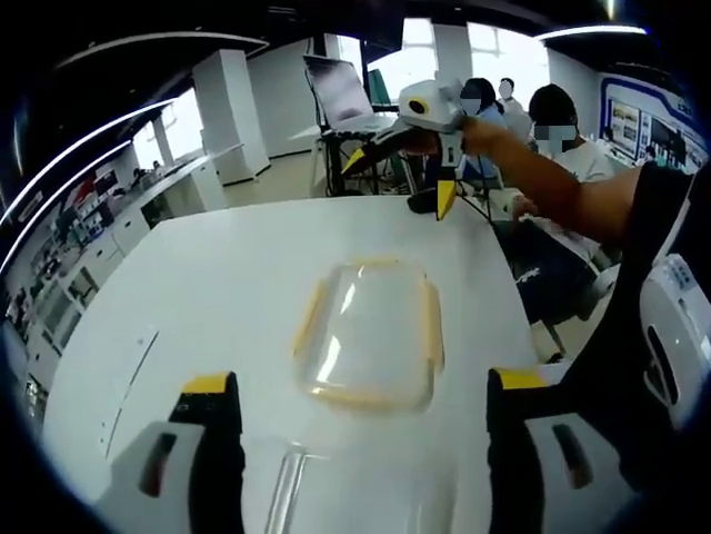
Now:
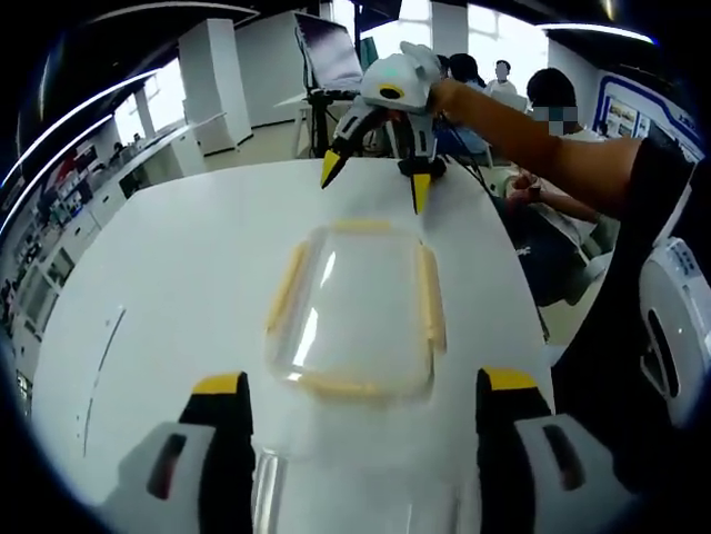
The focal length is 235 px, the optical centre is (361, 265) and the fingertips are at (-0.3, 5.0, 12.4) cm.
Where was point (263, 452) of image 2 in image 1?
[287, 453]
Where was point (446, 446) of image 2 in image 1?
[441, 448]
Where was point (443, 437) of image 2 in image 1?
[439, 441]
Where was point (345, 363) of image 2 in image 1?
[360, 379]
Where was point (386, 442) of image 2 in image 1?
[390, 444]
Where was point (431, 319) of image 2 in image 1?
[431, 342]
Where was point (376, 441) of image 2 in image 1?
[382, 443]
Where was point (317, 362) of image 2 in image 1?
[337, 378]
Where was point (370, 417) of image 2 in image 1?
[378, 424]
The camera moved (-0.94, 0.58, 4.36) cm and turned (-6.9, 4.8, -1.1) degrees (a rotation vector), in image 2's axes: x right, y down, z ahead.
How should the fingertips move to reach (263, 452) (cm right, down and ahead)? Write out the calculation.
Same point in image 1: (287, 453)
Lens distortion: noticeable, but triangulation still works here
Without the rotation = (287, 453) rotated by (6.9, -4.8, 1.1) degrees = (269, 414)
Shift in y = 414 − 452 = -38 px
Pixels from centre = 414 − 265 = 149 px
Depth = (focal length × move down − pixels from centre × move ahead) ÷ shift = (235 × 0.58 − 149 × 4.36) ÷ (-38) = (136.3 − 649.64) ÷ (-38) = -513.34 ÷ (-38) = 13.5 cm
Right of the camera ≈ -8.1 cm
Down from the camera ≈ 15.4 cm
Offset = (right, down, depth) − fingertips = (-8.1, 15.4, 13.5) − (-0.3, 5.0, 12.4) = (-7.8, 10.4, 1.1) cm
Is that point where the fingertips would close? no
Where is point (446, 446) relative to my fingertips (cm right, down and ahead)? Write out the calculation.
Same point in image 1: (441, 448)
Lens distortion: too large to triangulate
Depth ≈ 13.2 cm
Right of the camera ≈ 6.5 cm
Down from the camera ≈ 13.9 cm
Offset = (right, down, depth) − fingertips = (6.5, 13.9, 13.2) − (-0.3, 5.0, 12.4) = (6.8, 8.9, 0.8) cm
Is that point where the fingertips would close? no
